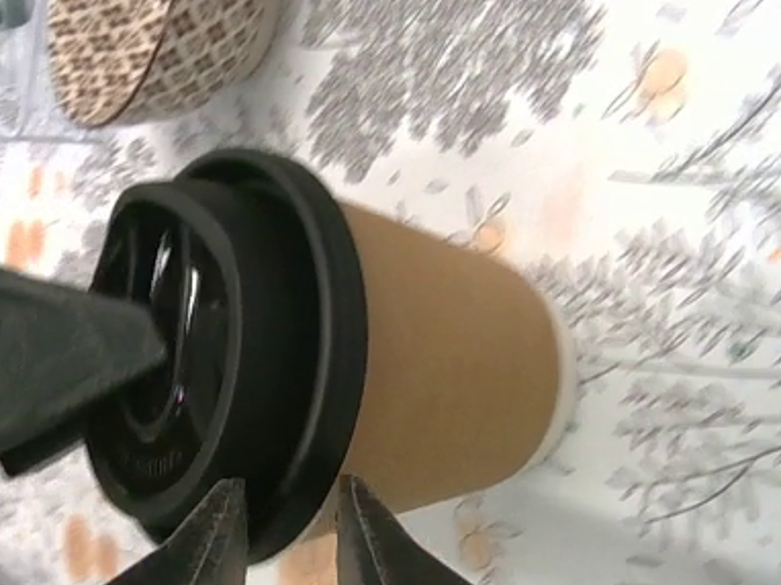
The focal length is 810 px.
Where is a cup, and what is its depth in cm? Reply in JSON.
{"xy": [346, 344], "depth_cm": 14.0}
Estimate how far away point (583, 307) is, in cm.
20.8
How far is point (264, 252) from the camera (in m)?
0.145
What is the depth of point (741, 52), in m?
0.177
